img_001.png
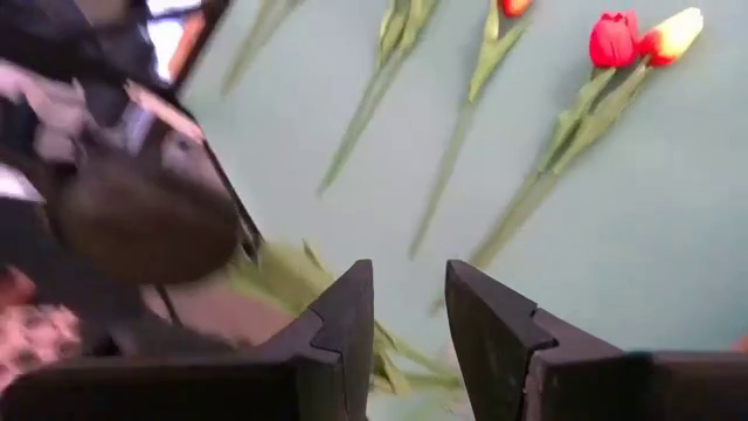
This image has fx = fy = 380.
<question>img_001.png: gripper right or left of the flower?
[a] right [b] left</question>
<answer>[b] left</answer>
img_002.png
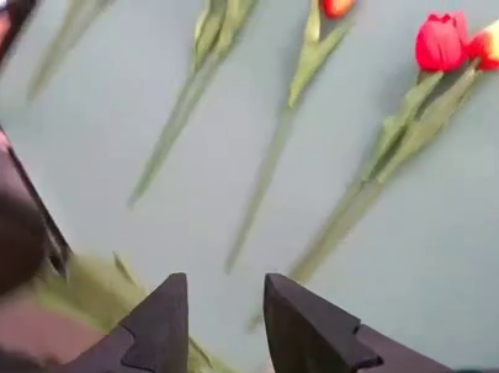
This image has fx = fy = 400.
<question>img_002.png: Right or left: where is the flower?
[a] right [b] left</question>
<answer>[a] right</answer>
